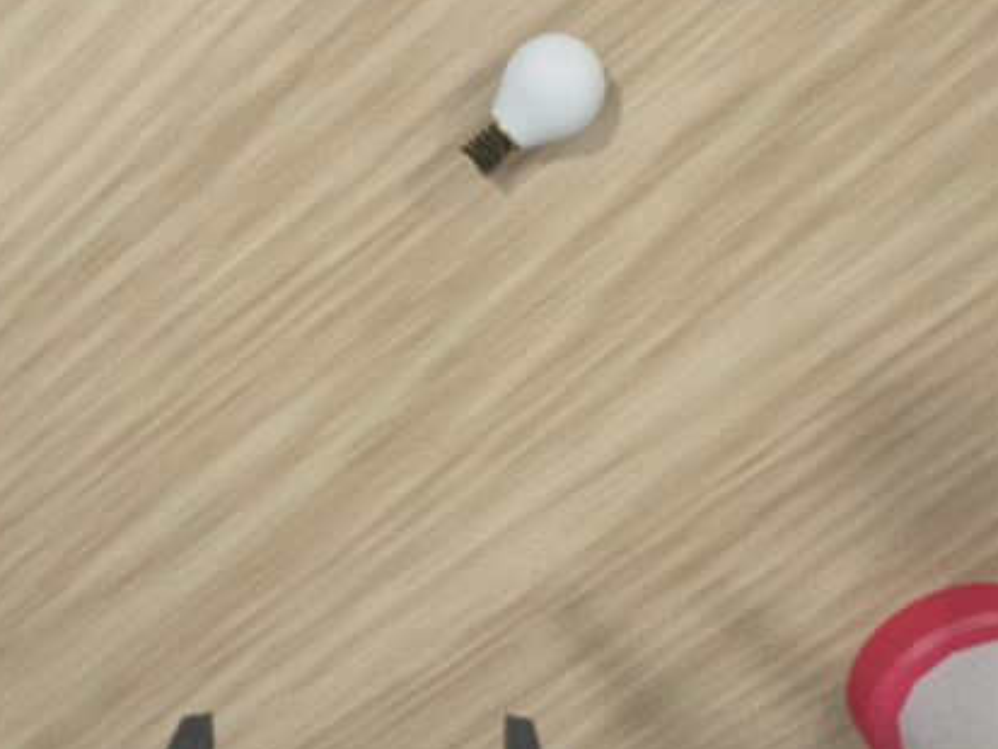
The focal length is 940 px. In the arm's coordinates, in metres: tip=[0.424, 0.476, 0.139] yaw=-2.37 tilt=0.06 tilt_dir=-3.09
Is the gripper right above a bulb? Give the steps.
Bulb: pixel (540, 100)
Where the gripper would land: (371, 318)
Error right in the image ≈ 0.047 m
Error up in the image ≈ 0.073 m
Image right, in the arm's axes = (cos(yaw), sin(yaw)) = (cos(-2.37), sin(-2.37)) = (-0.717, -0.697)
Image up, in the arm's axes = (-sin(yaw), cos(yaw)) = (0.697, -0.717)
Move = error right × image right + error up × image up = 0.047 × (-0.717, -0.697) + 0.073 × (0.697, -0.717) = (0.017, -0.085) m
New position = tip + move = (0.424, 0.476) + (0.017, -0.085) = (0.441, 0.391) m
Distance to move = √(0.017² + (-0.085)²) = 0.087 m
Lined up (within 0.02 m)? 0.087 ≥ 0.02, so no
